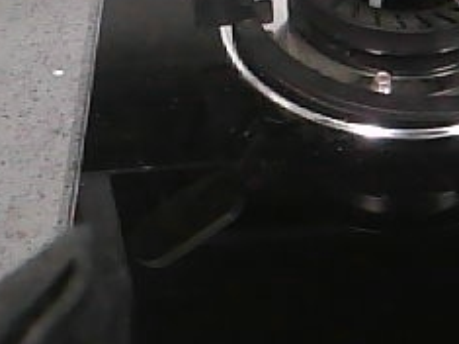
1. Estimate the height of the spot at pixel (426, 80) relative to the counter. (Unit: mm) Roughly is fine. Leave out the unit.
17
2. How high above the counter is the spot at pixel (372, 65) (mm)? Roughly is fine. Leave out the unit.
20
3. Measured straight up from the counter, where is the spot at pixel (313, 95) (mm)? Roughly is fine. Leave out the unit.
17
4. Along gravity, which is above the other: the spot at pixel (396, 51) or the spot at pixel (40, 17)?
spot at pixel (396, 51)
